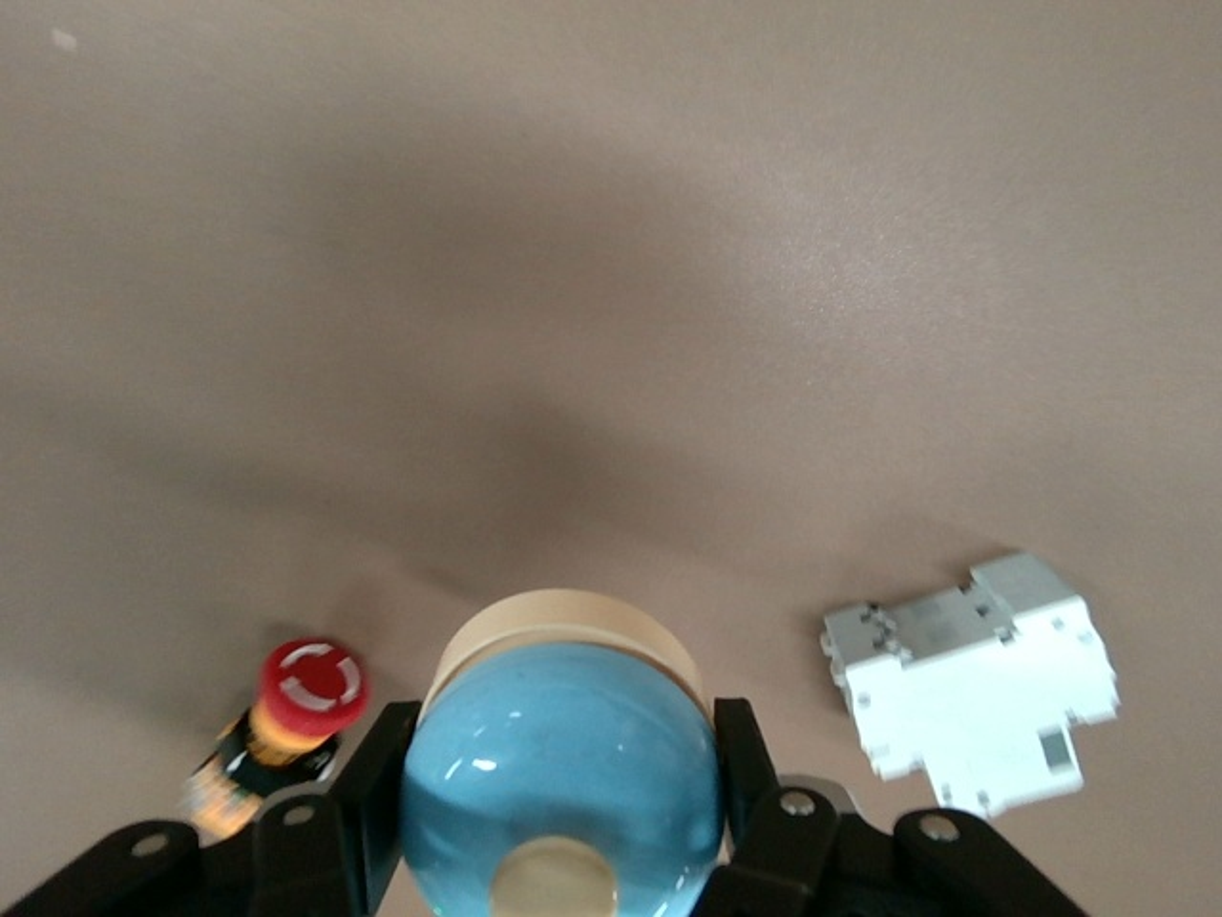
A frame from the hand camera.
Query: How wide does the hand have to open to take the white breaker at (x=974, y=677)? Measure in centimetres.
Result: It measures about 8 cm.
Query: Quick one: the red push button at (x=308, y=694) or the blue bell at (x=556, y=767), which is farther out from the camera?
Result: The red push button is the more distant one.
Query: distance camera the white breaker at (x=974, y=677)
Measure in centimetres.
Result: About 22 cm.
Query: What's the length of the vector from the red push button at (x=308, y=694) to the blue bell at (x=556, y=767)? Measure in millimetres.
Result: About 170 mm.
